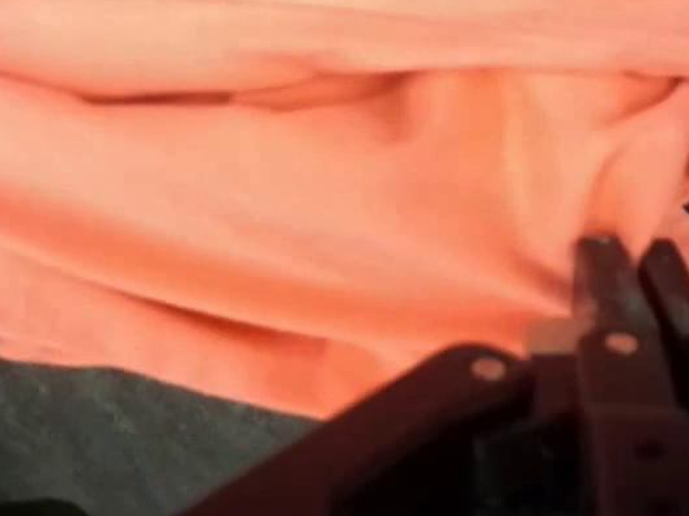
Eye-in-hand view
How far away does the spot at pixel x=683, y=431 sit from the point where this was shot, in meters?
0.099
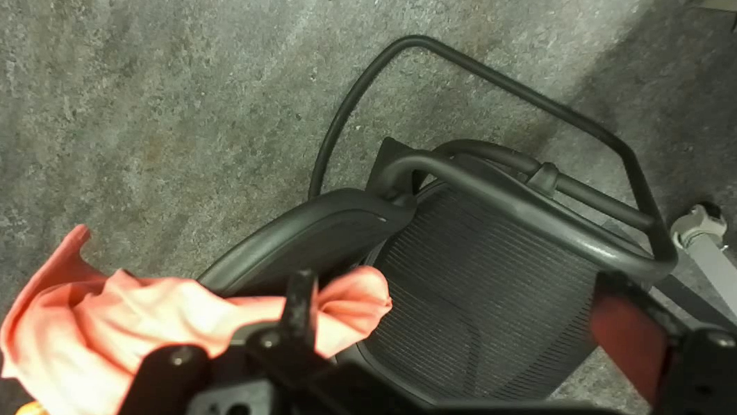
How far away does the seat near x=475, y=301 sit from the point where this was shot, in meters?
0.918
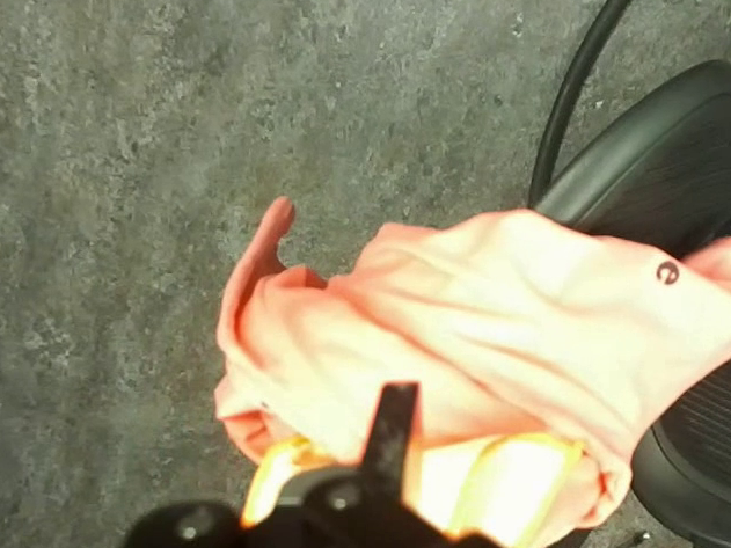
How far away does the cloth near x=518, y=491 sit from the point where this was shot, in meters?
0.343
